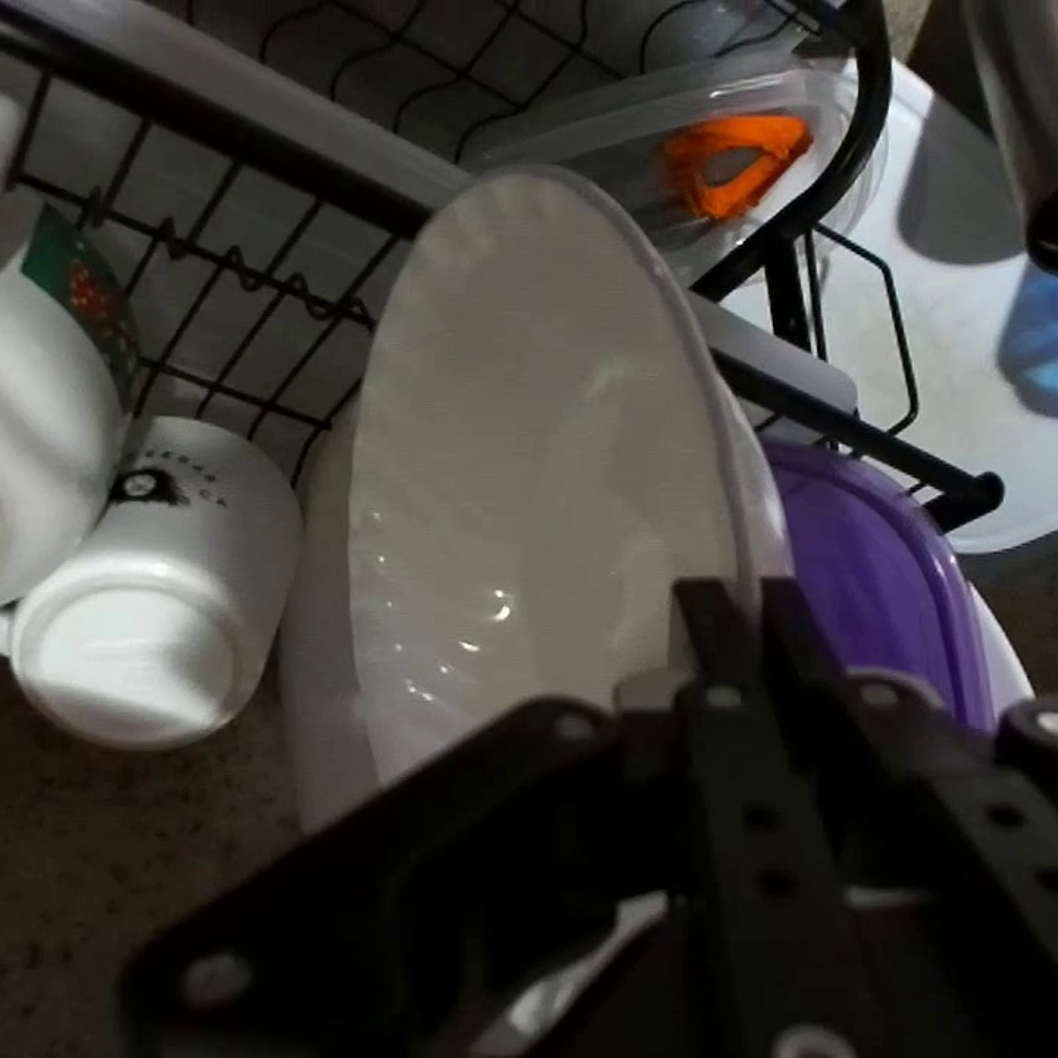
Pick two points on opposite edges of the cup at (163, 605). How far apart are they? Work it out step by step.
Real span: about 11.8 cm
Edges: (78, 734), (264, 455)
Span in the image = sqrt((264 - 78)^2 + (734 - 455)^2) = 335 px
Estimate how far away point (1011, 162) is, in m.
0.503
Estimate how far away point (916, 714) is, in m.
0.125
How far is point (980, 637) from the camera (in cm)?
30.6
